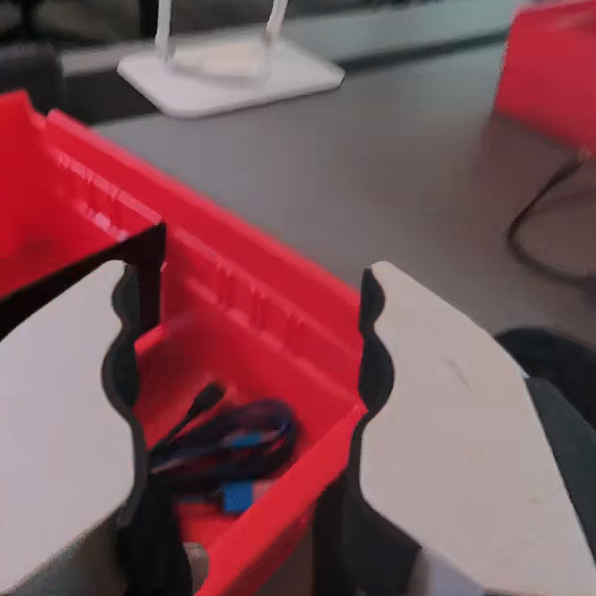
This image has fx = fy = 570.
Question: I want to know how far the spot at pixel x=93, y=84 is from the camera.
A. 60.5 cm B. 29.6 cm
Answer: A

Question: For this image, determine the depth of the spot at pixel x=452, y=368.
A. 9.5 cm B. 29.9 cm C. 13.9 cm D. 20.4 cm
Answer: A

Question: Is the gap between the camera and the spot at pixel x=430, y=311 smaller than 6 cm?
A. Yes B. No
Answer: B

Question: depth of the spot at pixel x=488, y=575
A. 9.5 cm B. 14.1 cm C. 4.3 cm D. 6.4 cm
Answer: D

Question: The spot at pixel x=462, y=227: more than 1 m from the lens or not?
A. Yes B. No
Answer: B

